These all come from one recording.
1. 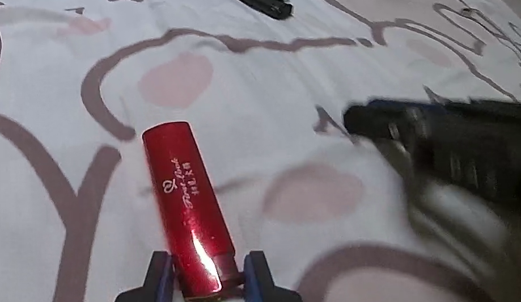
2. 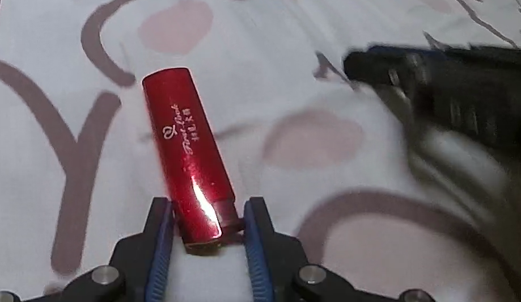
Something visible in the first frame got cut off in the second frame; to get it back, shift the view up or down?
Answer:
up
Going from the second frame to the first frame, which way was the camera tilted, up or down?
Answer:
up
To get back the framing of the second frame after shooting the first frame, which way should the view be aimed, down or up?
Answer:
down
